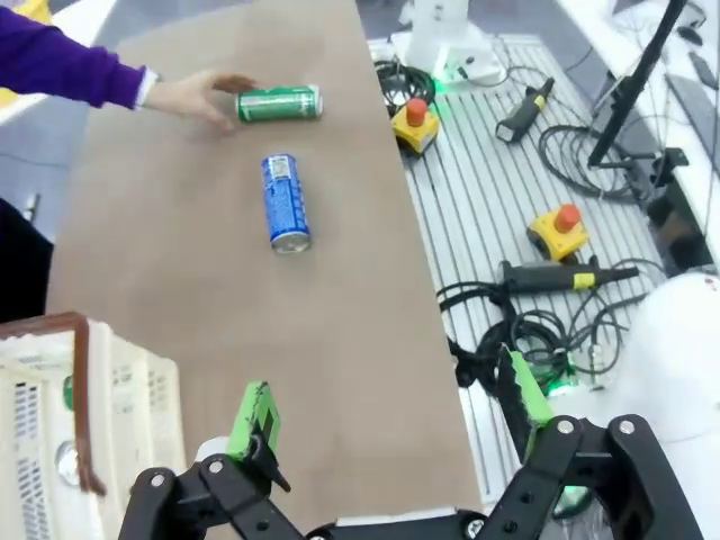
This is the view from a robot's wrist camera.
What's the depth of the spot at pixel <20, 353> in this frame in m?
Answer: 0.348
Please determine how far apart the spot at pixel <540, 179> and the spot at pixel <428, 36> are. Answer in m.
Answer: 0.375
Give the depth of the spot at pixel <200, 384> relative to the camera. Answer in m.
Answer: 0.472
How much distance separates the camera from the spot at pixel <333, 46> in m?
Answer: 0.703
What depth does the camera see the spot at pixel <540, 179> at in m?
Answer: 0.734
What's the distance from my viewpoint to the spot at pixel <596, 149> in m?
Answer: 0.582
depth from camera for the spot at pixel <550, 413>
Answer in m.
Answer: 0.100
